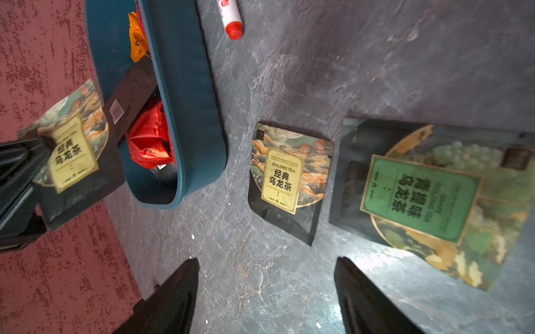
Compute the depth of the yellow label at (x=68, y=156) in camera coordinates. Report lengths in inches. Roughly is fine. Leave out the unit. 6
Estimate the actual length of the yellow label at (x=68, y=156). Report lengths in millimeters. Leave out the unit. 46
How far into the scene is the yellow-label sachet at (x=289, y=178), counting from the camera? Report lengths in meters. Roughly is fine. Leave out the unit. 0.17
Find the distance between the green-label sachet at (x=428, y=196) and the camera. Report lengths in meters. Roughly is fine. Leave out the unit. 0.11
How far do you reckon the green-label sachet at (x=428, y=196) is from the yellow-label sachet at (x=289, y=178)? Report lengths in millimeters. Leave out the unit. 94
